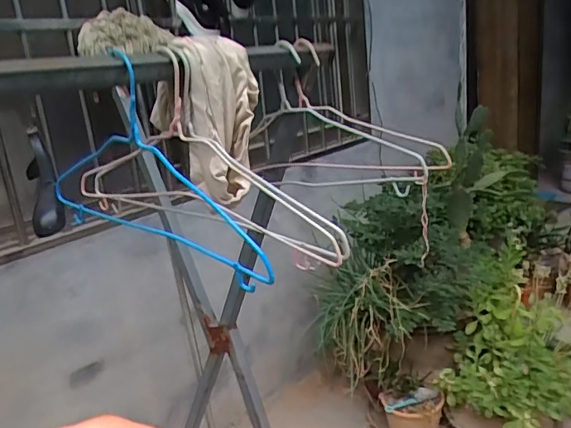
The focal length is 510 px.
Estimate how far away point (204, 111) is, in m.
0.58
